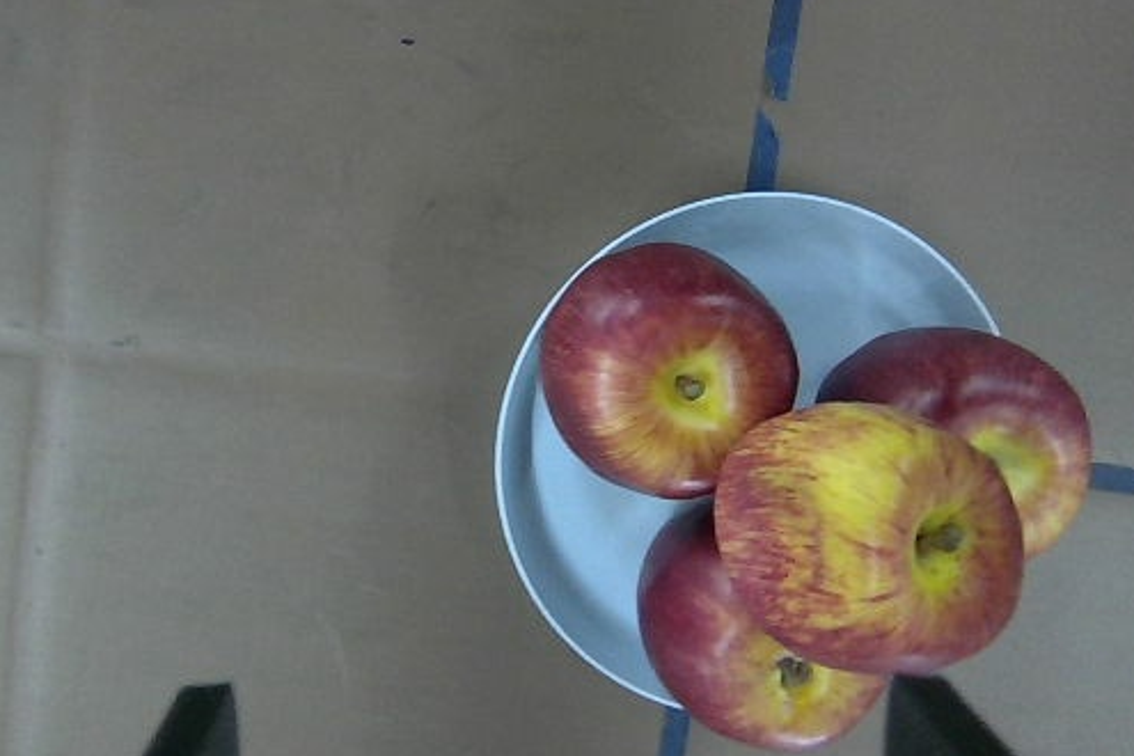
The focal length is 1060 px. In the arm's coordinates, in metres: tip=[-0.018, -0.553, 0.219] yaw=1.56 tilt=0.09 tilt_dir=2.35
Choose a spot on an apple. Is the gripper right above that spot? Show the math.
Apple: at (667, 353)
Spot straight below the gripper: (478, 462)
Error right in the picture ≈ 0.051 m
Error up in the picture ≈ 0.043 m
Picture right, in the arm's axes = (cos(yaw), sin(yaw)) = (cos(1.56), sin(1.56)) = (0.011, 1.000)
Picture up, in the arm's axes = (-sin(yaw), cos(yaw)) = (-1.000, 0.011)
Move = error right * picture right + error up * picture up = 0.051 * (0.011, 1.000) + 0.043 * (-1.000, 0.011) = (-0.042, 0.051) m
Target = tip + move = (-0.018, -0.553) + (-0.042, 0.051) = (-0.060, -0.502) m
Distance to move = sqrt((-0.042)^2 + 0.051^2) = 0.066 m
Lined up (within 0.02 m)? 0.066 >= 0.02, so no
